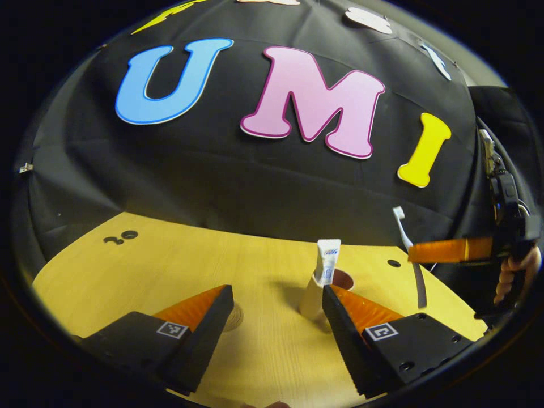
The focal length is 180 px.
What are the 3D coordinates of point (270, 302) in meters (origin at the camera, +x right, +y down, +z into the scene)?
(-0.005, 0.219, 0.310)

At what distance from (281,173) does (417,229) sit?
64.1cm

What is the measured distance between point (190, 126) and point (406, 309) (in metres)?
0.743

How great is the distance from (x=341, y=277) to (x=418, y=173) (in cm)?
52.0

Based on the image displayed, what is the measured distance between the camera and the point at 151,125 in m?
0.352

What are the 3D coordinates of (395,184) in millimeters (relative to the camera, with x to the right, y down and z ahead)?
(403, -76, 492)

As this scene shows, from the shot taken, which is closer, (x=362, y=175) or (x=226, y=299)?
(x=226, y=299)

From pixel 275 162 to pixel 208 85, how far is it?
0.285m

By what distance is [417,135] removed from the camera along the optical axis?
16.46 inches

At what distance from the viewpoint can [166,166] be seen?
419 millimetres

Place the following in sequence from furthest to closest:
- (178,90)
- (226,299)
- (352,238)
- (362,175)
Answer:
(352,238) → (362,175) → (178,90) → (226,299)

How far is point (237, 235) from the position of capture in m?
0.551

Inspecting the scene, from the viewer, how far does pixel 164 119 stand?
1.144 feet

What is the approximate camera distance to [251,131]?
392 millimetres

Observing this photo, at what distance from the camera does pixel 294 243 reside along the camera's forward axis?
56.0 centimetres

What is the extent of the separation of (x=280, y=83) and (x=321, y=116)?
0.451 feet

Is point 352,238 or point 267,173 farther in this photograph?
point 352,238

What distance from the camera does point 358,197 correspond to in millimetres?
504

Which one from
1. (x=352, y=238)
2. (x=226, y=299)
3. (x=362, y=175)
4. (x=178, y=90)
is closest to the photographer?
(x=226, y=299)

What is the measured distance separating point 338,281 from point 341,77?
54.3cm

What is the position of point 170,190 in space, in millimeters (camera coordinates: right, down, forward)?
(-287, -46, 458)

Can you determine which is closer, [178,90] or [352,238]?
[178,90]

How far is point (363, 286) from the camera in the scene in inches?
15.20
